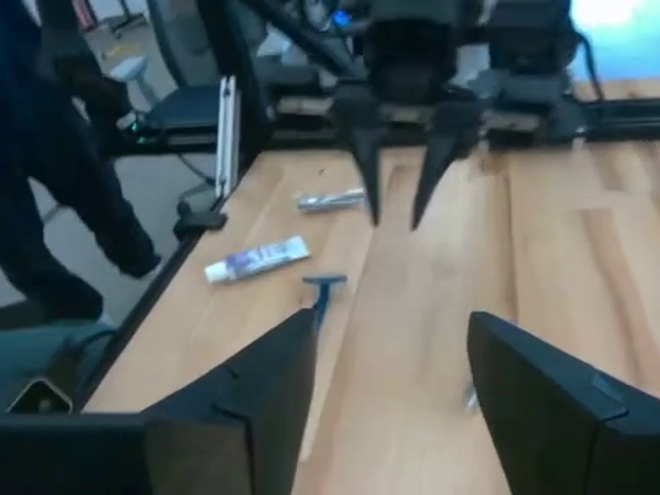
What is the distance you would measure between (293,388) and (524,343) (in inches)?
1.73

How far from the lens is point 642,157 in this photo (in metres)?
0.47

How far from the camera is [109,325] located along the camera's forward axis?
0.42 m

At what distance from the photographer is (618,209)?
0.41 m

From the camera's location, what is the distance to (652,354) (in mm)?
298

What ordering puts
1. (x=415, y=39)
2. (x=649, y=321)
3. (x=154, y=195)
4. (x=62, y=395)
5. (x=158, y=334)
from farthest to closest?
(x=154, y=195), (x=158, y=334), (x=62, y=395), (x=649, y=321), (x=415, y=39)

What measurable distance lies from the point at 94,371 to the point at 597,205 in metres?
0.48

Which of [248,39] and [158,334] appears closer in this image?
[158,334]

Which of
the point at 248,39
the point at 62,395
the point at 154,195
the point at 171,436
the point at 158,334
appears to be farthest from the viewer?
the point at 154,195

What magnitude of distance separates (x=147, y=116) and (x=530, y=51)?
0.56 m

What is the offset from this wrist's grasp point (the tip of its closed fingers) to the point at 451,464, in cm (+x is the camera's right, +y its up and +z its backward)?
(5.9, -11.7, -16.5)

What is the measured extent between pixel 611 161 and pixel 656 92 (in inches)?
7.05

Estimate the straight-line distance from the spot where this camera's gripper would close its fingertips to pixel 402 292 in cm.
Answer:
28.5

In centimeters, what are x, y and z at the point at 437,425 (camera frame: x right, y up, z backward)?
(7.3, -11.9, -29.3)

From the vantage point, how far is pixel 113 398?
0.36 metres

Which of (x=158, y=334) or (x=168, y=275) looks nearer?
(x=158, y=334)

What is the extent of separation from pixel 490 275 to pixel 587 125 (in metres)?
0.26

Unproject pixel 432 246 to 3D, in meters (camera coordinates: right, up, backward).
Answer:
(0.099, 0.001, -0.424)

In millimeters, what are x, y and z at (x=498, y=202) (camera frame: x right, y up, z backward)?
(177, 47, -456)

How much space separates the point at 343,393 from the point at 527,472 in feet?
0.85

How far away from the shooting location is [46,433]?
0.116 ft

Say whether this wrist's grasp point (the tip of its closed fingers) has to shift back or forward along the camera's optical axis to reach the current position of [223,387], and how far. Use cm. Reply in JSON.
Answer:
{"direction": "back", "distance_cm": 4.1}

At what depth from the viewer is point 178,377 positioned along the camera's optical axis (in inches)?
14.46

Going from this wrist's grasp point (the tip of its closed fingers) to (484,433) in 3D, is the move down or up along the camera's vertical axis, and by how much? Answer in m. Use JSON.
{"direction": "down", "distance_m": 0.102}

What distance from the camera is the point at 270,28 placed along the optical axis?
541 mm

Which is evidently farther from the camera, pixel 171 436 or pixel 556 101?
pixel 556 101

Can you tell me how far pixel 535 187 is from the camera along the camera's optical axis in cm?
46.4
